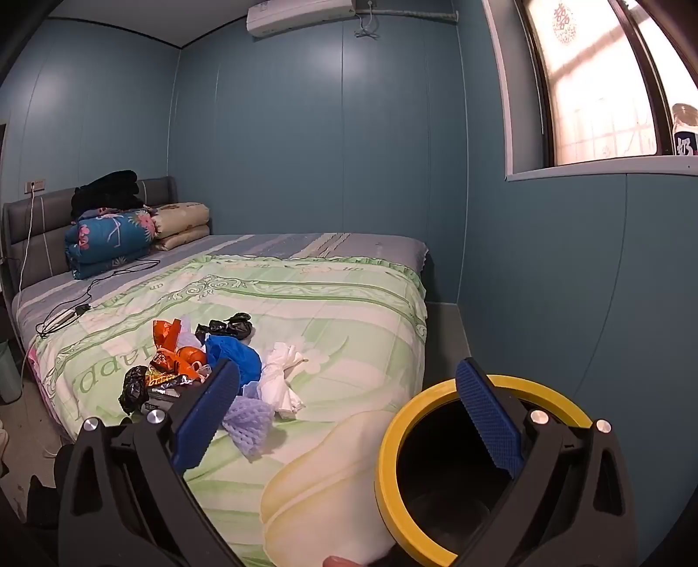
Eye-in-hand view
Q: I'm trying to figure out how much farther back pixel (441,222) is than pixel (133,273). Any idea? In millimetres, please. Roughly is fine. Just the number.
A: 603
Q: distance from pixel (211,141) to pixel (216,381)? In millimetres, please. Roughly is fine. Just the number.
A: 2500
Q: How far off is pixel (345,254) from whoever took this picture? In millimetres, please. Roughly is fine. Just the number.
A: 1251
